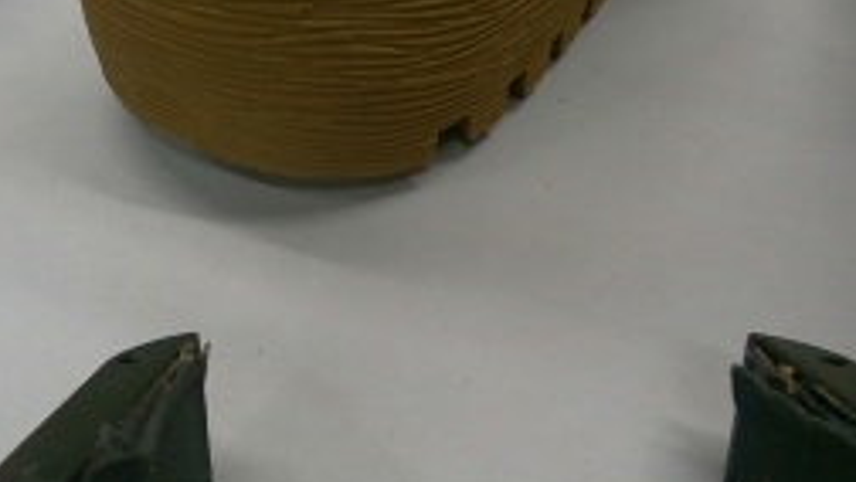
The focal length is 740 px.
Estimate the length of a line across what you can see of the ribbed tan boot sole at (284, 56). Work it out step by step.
Real size ≈ 8.9 cm
Edges: (100, 56), (555, 56)
Apparent size = 555 - 100 = 455 px
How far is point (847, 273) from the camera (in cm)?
12.9
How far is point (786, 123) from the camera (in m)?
0.15
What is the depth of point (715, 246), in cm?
13.2
